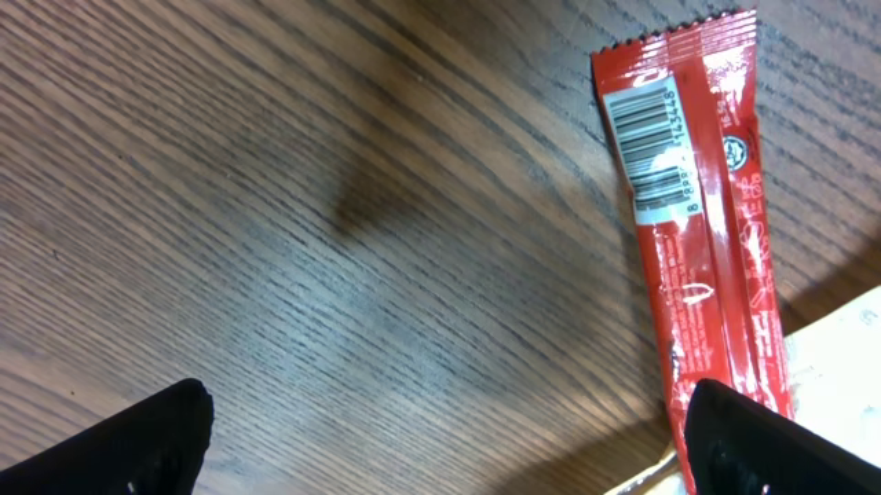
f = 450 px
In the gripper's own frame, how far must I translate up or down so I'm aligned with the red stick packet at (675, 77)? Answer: 0.063 m up
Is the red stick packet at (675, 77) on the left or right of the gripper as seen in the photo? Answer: right
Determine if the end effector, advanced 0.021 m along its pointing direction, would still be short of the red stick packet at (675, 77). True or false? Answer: true
